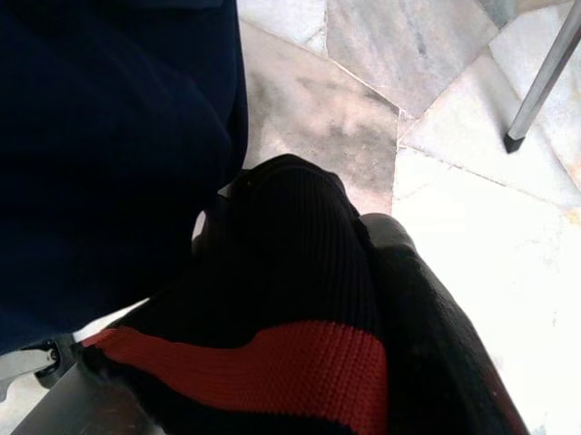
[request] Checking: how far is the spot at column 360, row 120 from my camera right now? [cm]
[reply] Estimated at 64.9 cm.
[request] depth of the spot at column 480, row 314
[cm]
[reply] 67.9 cm from the camera.
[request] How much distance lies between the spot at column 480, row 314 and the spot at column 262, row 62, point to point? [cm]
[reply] My estimate is 59.8 cm.
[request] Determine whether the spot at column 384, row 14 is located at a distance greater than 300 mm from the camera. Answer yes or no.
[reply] Yes.
